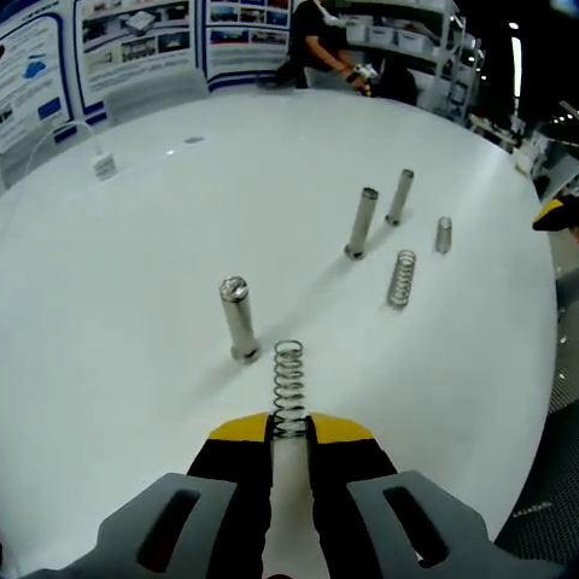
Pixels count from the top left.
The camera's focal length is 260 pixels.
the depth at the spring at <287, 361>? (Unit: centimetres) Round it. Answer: Depth: 14 cm.
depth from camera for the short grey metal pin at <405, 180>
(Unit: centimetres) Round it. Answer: The short grey metal pin at <405, 180> sits about 19 cm away.
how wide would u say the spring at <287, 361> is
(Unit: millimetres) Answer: Close to 16 mm.
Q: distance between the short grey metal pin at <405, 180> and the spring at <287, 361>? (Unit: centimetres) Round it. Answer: ~18 cm
